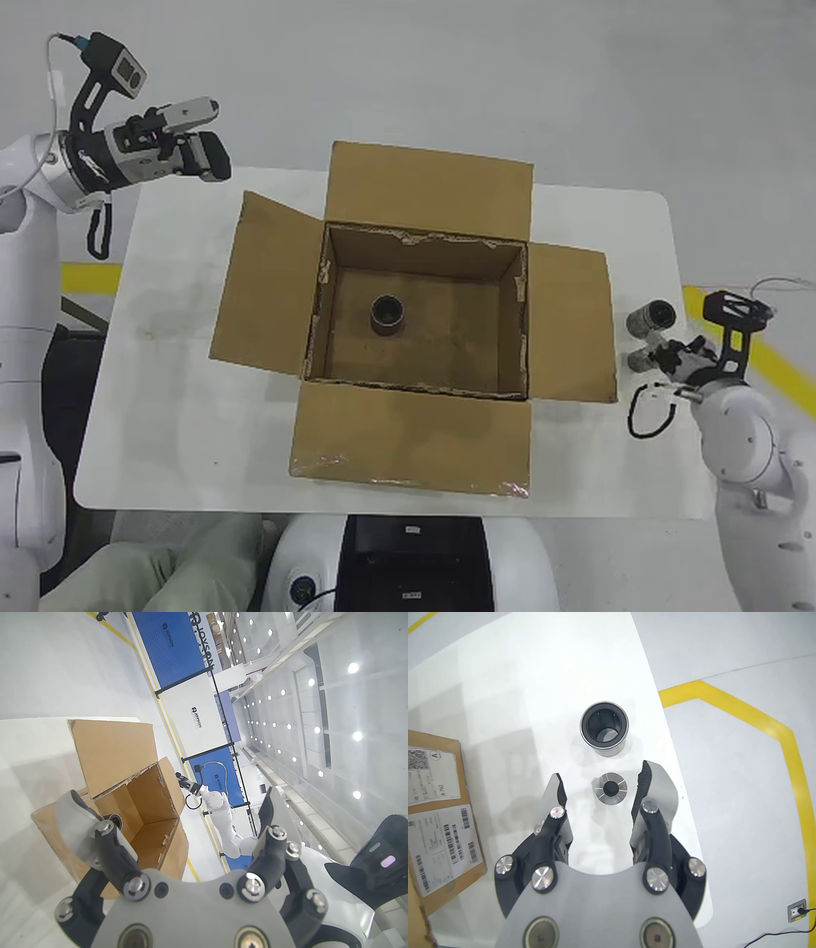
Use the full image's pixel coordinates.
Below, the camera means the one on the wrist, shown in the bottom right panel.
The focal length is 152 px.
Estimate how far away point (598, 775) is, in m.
0.224
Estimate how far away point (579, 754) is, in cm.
22.7
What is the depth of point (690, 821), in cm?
20.9
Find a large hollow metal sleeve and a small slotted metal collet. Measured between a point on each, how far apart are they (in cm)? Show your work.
Large hollow metal sleeve: pixel (604, 728), depth ≈ 21.3 cm
Small slotted metal collet: pixel (610, 788), depth ≈ 17.5 cm
Difference in the image plane ≈ 8.1 cm
Depth difference = 21.3 - 17.5 = 3.8 cm
Straight-line distance = sqrt(difference in the image plane^2 + depth difference^2) = sqrt(8.1^2 + 3.8^2) = 8.9 cm
